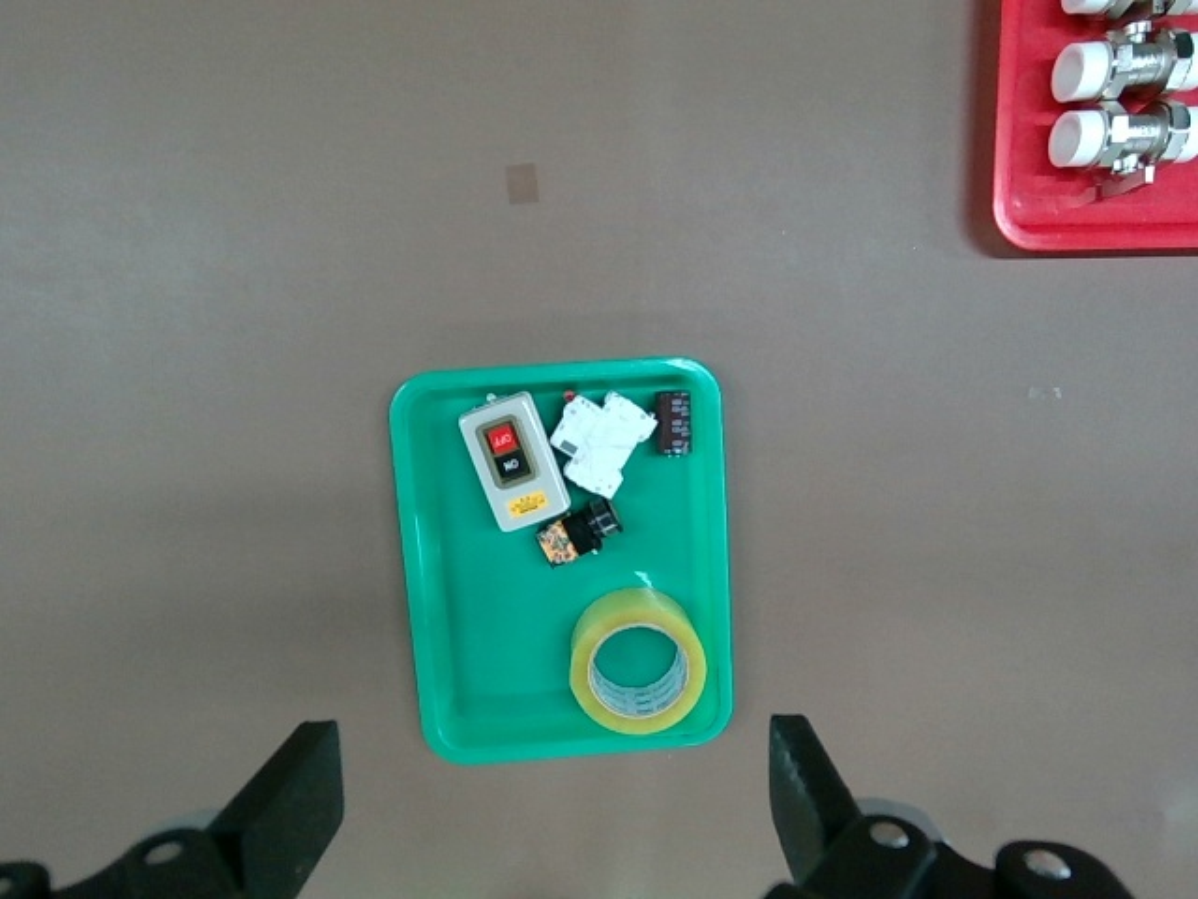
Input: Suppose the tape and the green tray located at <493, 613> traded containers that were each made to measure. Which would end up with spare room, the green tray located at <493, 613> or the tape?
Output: The tape.
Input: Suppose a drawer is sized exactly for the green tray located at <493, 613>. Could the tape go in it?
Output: Yes.
